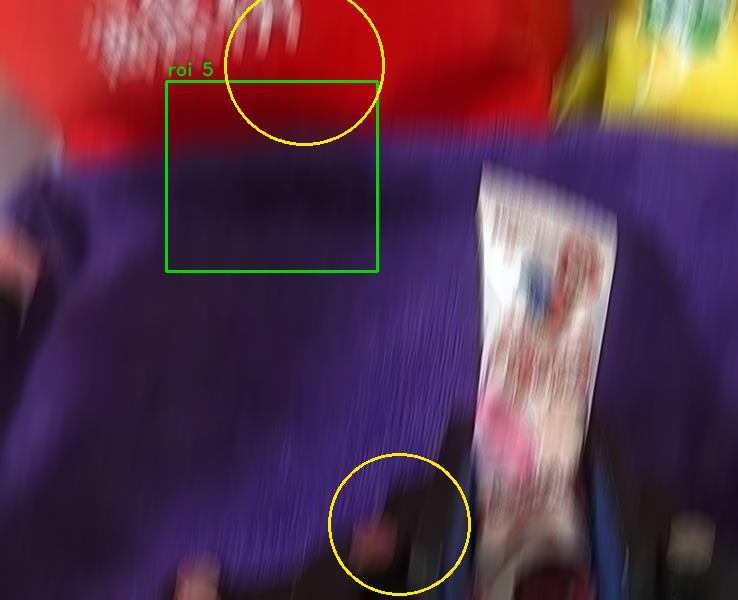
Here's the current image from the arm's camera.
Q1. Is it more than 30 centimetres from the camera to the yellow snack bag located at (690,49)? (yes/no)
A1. No.

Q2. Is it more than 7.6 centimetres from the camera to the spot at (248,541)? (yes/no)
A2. Yes.

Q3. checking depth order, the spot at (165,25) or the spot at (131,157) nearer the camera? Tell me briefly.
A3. That's the spot at (165,25).

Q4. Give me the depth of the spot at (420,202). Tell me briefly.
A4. It's roughly 18.4 centimetres from the lens.

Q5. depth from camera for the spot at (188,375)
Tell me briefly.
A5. 20.2 centimetres or so.

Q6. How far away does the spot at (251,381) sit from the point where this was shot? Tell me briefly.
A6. About 19.0 centimetres from the camera.

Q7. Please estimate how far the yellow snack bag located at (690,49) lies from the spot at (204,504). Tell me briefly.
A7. My estimate is 20.8 centimetres.

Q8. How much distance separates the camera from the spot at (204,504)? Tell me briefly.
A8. Estimated at 17.4 centimetres.

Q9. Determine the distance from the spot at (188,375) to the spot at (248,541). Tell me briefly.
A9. Looks like 6.5 centimetres.

